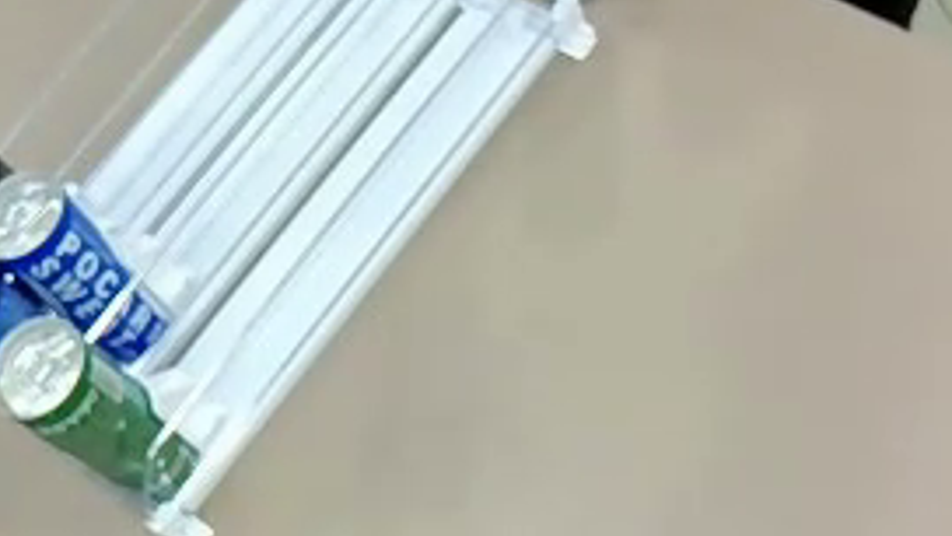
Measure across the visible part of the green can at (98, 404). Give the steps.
Real size: about 4.5 cm
Edge pixels: (67, 450), (121, 373)
Size in pixels = sqrt((121 - 67)^2 + (450 - 373)^2) = 94 px
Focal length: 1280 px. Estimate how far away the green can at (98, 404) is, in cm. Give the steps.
Depth = focal length * real size / size in pixels = 1280 * 4.5 / 94 = 61.3 cm
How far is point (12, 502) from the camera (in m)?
0.741
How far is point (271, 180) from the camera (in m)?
0.758
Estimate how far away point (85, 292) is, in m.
0.662
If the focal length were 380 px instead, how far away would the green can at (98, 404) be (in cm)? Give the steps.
Depth = focal length * real size / size in pixels = 380 * 4.5 / 94 = 18.2 cm
